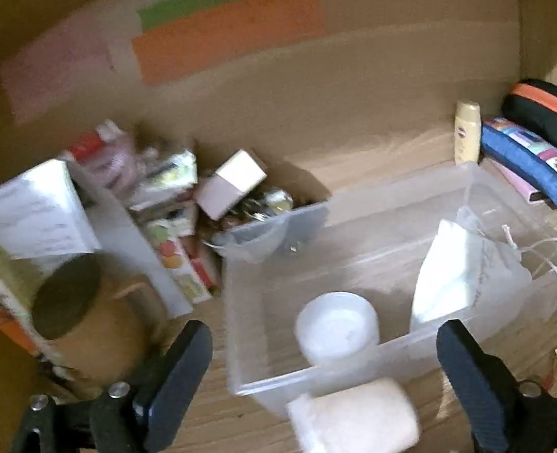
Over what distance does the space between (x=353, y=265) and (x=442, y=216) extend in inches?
4.52

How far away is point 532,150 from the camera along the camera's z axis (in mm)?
291

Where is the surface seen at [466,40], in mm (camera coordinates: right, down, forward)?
(248, -264, 326)

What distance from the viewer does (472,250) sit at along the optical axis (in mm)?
192

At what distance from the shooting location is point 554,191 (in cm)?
25.4

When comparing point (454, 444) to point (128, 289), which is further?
point (128, 289)

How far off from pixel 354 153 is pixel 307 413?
330mm

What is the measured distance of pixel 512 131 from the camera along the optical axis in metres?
0.328

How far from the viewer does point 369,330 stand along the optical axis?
0.223m

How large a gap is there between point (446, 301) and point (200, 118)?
1.019ft

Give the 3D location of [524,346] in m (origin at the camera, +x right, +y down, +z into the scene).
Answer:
(0.199, 0.100, 0.189)

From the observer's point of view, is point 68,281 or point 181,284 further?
point 181,284

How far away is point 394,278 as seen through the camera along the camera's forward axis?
0.293m

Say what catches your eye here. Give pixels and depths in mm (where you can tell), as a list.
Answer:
- white round jar (337, 333): 228 mm
- white drawstring pouch (455, 277): 201 mm
- pale pink tub (356, 426): 145 mm
- clear plastic bin (269, 383)

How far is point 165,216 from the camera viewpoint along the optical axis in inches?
11.28

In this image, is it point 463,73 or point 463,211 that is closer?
point 463,211

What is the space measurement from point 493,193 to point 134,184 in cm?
33.6

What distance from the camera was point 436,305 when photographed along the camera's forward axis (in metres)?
0.211
